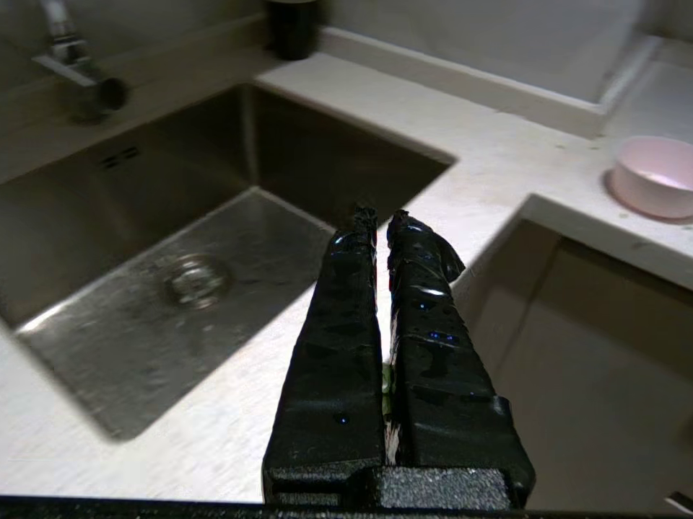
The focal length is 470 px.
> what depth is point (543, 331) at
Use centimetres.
around 69.4cm
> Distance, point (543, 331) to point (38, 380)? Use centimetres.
around 62.6cm
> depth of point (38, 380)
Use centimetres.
around 34.5cm
